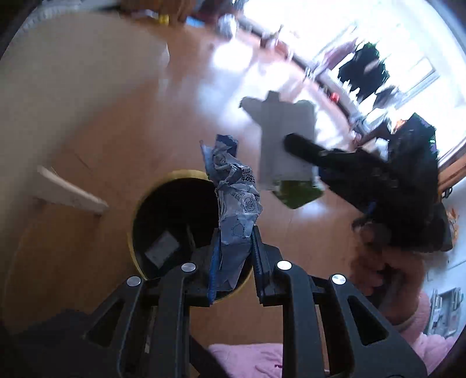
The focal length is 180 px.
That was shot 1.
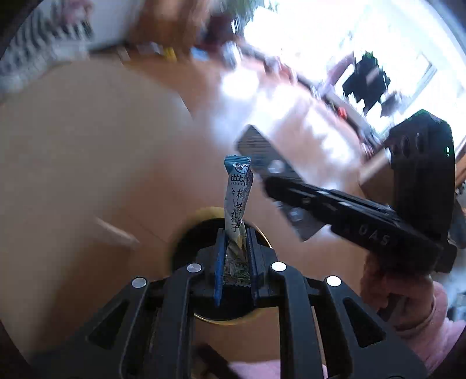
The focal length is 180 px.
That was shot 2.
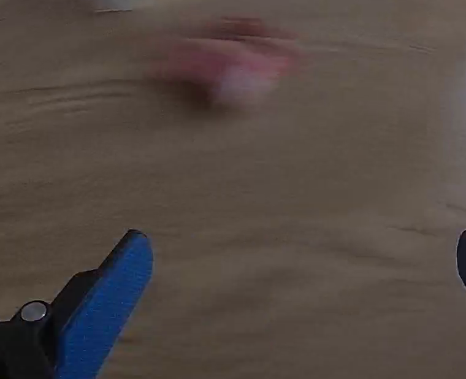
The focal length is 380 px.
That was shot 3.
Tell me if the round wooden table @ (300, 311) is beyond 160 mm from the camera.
yes
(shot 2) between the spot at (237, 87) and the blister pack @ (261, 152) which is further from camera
spot at (237, 87)
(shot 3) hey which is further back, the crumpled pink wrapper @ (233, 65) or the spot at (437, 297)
crumpled pink wrapper @ (233, 65)
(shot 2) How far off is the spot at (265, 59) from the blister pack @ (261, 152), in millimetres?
2901
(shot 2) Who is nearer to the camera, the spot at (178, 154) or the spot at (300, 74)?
spot at (178, 154)
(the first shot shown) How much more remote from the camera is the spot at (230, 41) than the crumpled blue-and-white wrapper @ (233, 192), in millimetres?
1317
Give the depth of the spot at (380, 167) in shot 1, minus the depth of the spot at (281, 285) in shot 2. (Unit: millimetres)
27
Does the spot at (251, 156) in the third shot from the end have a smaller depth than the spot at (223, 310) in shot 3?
no
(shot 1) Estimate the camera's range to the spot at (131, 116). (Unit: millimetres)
603
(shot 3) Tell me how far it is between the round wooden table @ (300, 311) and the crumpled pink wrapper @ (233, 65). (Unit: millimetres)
185
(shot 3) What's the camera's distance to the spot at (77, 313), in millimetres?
78
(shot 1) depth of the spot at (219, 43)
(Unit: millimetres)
1305
